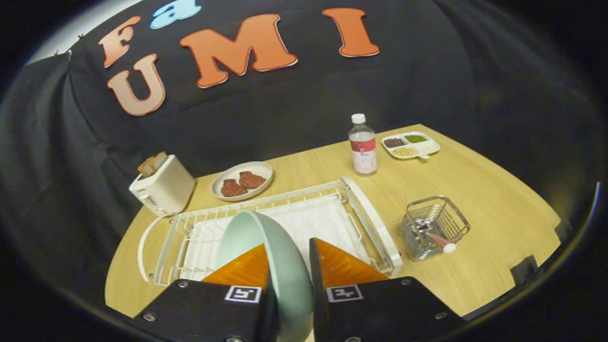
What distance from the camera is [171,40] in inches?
20.48

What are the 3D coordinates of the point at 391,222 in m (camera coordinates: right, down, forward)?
(0.173, 0.094, 0.378)

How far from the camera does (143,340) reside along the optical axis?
34mm

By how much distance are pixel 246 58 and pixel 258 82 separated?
9.6cm

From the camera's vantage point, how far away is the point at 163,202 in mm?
538

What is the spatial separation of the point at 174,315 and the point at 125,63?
93.3 centimetres

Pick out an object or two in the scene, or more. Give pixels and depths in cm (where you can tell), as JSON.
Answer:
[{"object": "cream toaster", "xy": [162, 185], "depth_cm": 53.0}, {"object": "divided tray", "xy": [411, 145], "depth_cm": 56.6}, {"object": "pale wood-grain counter", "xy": [489, 198]}, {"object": "plate", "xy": [287, 272], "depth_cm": 9.9}, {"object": "dish rack", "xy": [367, 218]}, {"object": "small square wire basket", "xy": [435, 227]}]

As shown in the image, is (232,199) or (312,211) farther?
(232,199)

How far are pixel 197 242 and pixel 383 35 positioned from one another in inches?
33.55

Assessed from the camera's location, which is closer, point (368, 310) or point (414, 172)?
point (368, 310)

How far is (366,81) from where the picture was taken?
0.65 meters

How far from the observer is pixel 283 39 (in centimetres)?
57.3

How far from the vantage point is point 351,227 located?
399mm

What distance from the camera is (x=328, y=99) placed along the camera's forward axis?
2.232ft

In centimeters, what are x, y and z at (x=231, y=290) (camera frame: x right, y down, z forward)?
(-2.9, 5.0, 7.4)

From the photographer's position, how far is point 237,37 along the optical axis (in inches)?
21.87

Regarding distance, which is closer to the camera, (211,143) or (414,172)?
(414,172)

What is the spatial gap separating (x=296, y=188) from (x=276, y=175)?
107mm
